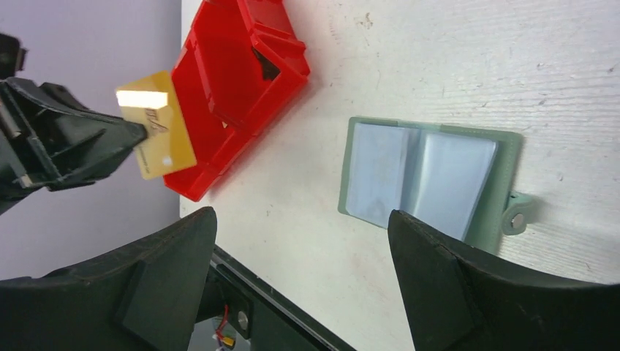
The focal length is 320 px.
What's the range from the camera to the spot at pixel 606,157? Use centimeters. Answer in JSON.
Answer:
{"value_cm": 19.0}
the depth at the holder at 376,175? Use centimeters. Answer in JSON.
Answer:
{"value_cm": 30.8}
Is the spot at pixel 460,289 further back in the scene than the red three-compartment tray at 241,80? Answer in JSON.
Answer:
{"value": false}
